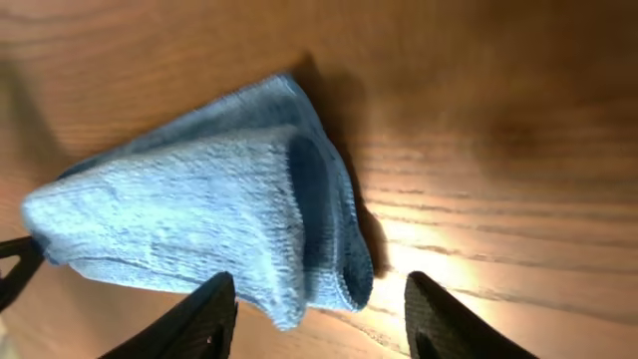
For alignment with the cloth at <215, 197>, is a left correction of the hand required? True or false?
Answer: True.
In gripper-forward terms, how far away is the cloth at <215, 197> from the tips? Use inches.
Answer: Roughly 2.6 in.
